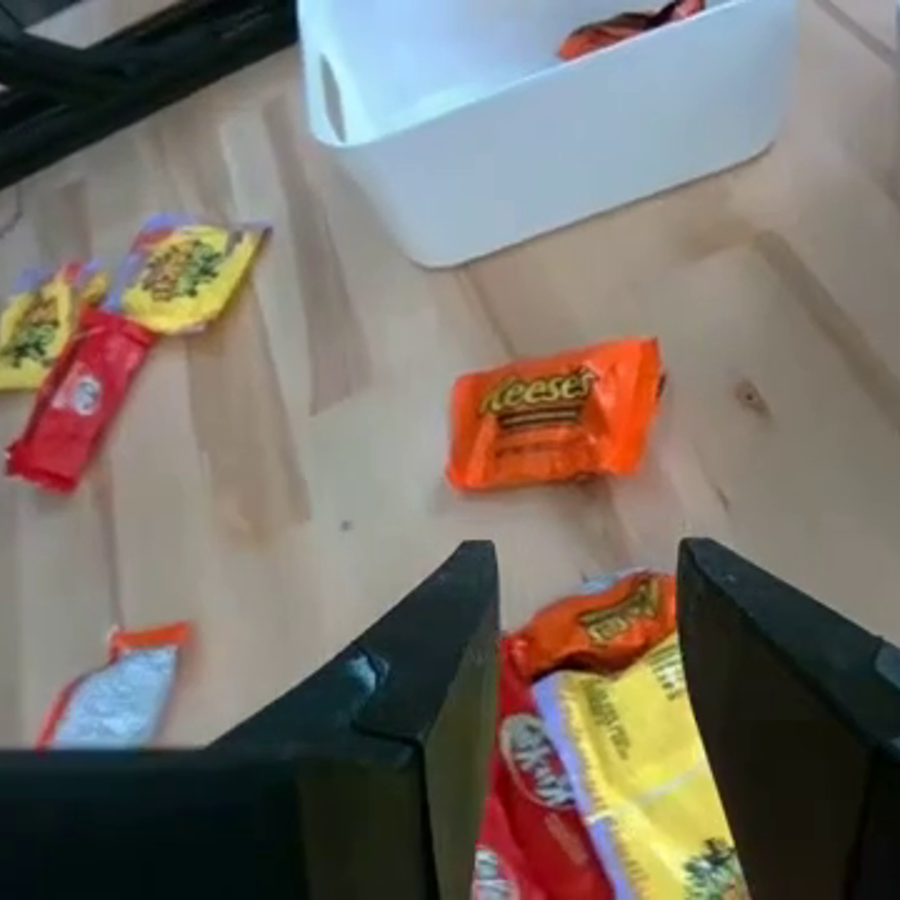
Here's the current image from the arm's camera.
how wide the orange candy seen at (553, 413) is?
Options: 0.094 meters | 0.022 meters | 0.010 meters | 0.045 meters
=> 0.045 meters
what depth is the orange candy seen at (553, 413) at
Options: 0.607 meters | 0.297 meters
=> 0.297 meters
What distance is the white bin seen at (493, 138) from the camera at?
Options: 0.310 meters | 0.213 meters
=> 0.310 meters
